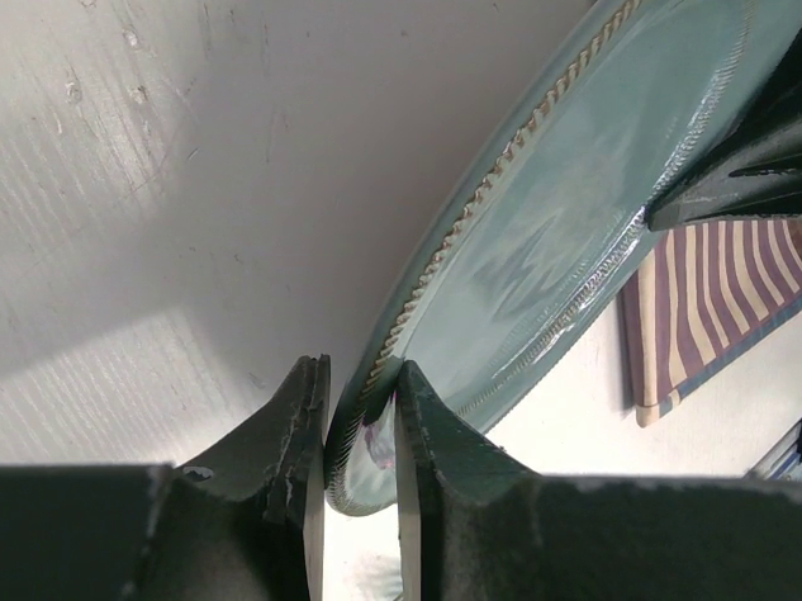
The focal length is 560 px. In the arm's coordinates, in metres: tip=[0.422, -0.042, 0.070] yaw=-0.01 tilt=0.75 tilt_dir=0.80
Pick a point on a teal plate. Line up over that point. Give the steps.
Teal plate: at (518, 293)
Where the gripper would land: (279, 318)
Gap right in the image ≈ 0.086 m
Gap up in the image ≈ 0.003 m
Image right, in the arm's axes = (cos(yaw), sin(yaw)) = (cos(-0.01), sin(-0.01)) = (1.000, -0.010)
Image up, in the arm's axes = (-sin(yaw), cos(yaw)) = (0.010, 1.000)
Move = gap right * image right + gap up * image up = 0.086 * (1.000, -0.010) + 0.003 * (0.010, 1.000) = (0.086, 0.002) m
Goal = tip + move = (0.422, -0.042) + (0.086, 0.002) = (0.508, -0.040) m
Length of the move = sqrt(0.086^2 + 0.002^2) = 0.086 m
Lined up to begin with (within 0.02 m)? 0.086 >= 0.02, so no
